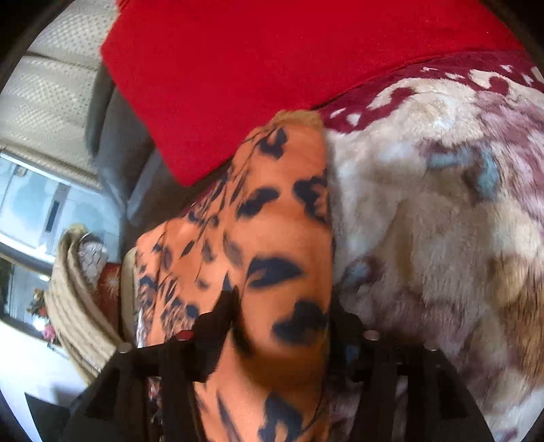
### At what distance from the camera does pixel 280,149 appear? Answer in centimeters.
about 11.7 cm

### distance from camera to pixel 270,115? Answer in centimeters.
about 25.5 cm

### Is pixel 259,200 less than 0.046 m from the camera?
no

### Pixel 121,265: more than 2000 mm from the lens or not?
no

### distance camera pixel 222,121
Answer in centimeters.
about 27.7 cm

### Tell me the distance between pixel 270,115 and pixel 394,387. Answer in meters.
about 0.304 m

